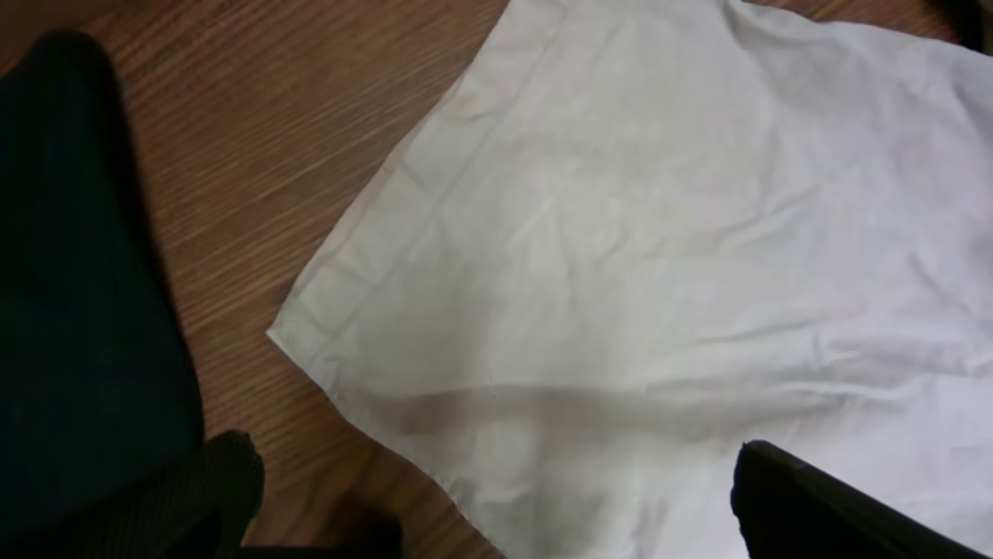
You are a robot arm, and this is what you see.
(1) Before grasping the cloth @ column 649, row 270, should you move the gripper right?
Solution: yes
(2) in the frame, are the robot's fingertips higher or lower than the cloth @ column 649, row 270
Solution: lower
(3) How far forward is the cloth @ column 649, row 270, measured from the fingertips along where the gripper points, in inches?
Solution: 6.2
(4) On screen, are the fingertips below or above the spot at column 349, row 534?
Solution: above
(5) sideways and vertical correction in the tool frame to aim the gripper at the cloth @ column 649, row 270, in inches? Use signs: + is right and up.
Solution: [3.0, -1.3]
